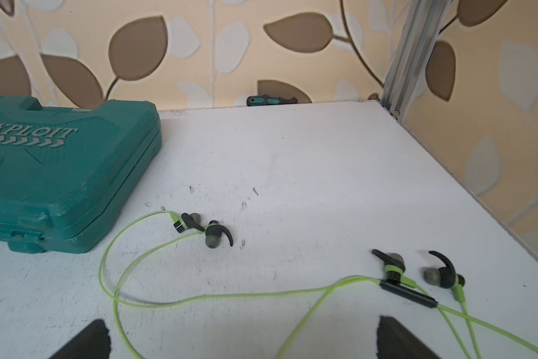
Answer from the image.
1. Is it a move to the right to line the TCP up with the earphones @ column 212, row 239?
no
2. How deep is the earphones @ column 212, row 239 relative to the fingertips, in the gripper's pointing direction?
132 mm
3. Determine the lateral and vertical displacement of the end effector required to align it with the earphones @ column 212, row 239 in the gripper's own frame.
left: 24 mm, down: 62 mm
